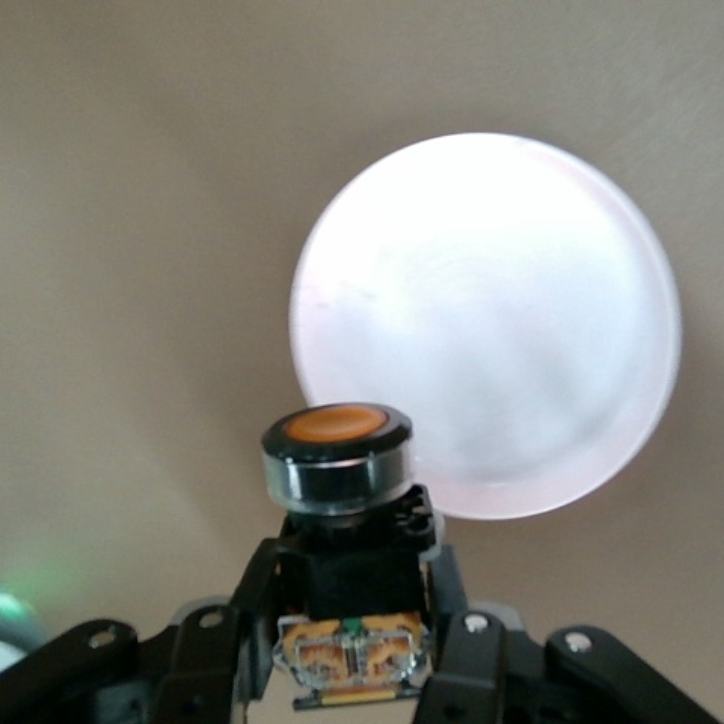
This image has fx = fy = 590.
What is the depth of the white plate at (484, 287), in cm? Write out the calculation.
Actual size ≈ 18.3 cm
Edges: (340, 193), (643, 442)
Size in the image = sqrt((643 - 340)^2 + (442 - 193)^2) = 392 px
Distance from the camera = focal length * actual size / size in the image = 590 * 18.3 / 392 = 27.5 cm
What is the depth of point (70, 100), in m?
0.344
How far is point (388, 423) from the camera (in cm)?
14.4
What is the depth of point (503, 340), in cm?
28.6
